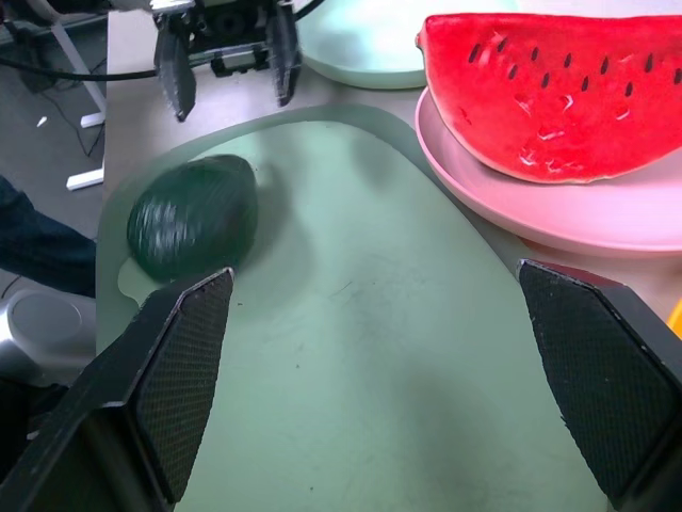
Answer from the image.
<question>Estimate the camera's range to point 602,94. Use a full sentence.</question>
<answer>Looking through the camera, point 602,94 is about 0.206 m away.</answer>
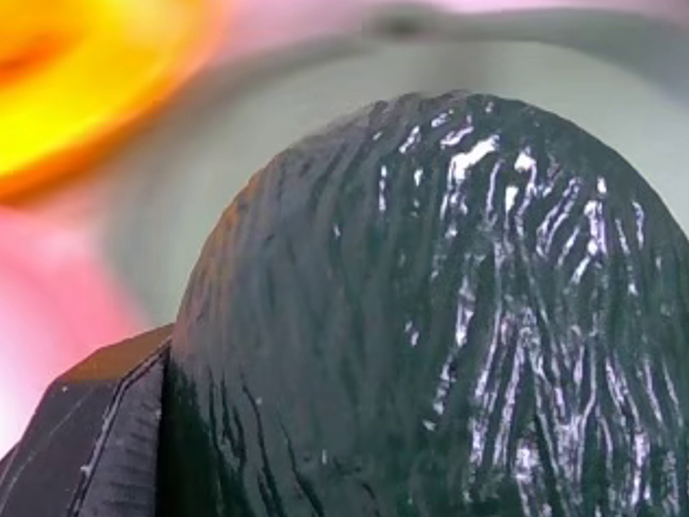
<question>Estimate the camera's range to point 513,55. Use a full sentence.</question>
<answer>Looking through the camera, point 513,55 is about 0.292 m away.</answer>
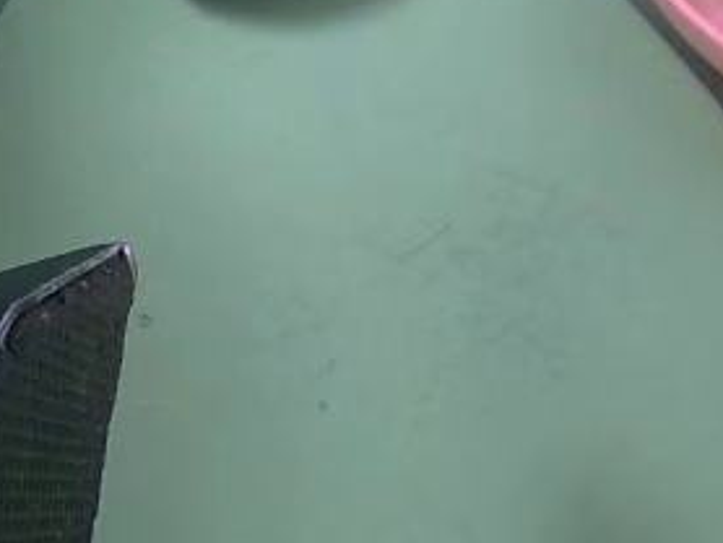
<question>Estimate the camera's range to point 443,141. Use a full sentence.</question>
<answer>Looking through the camera, point 443,141 is about 0.238 m away.</answer>
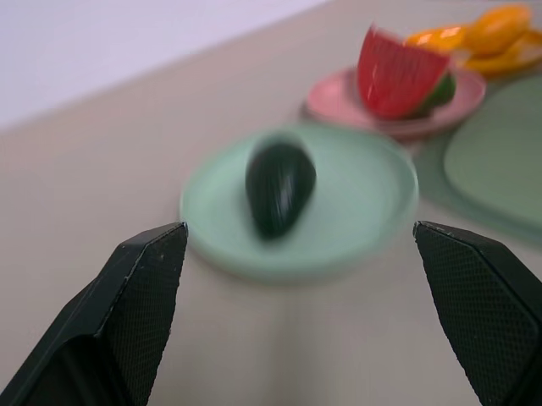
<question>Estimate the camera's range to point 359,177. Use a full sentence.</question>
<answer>Looking through the camera, point 359,177 is about 0.283 m away.</answer>
